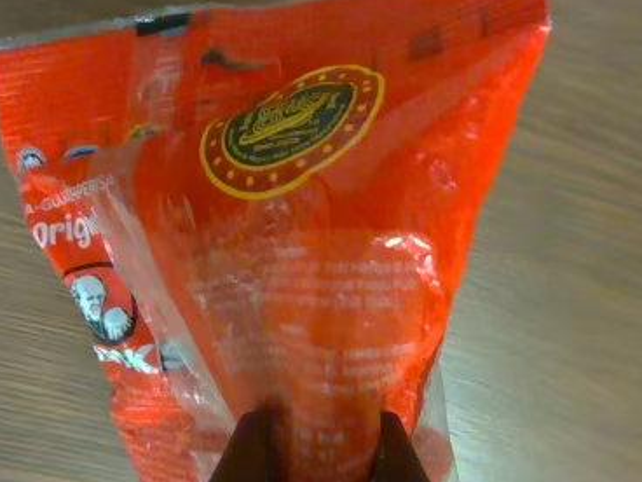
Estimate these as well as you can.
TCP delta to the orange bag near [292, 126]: left: 0 cm, up: 5 cm, forward: 2 cm
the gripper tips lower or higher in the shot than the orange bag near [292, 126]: lower
